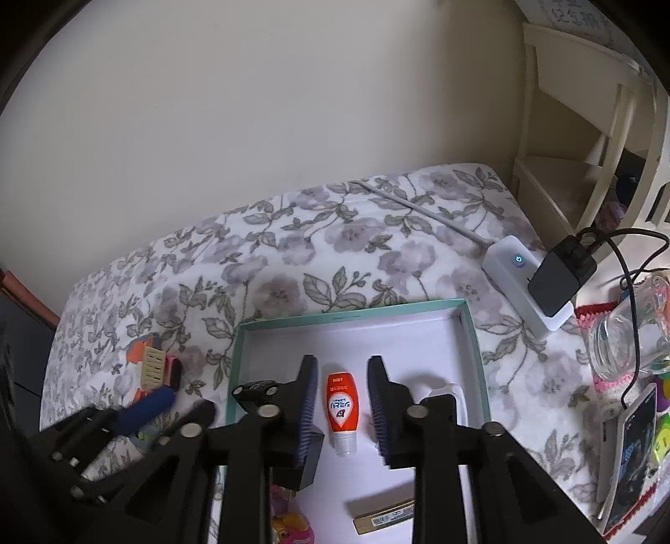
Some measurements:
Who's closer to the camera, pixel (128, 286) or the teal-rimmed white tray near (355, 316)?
the teal-rimmed white tray near (355, 316)
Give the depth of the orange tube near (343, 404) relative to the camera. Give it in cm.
20.3 cm
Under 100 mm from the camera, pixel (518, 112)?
nope
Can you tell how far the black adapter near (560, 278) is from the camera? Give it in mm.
152 mm
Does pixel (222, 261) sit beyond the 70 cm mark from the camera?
nope
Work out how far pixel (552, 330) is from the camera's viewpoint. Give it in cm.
18.3 cm
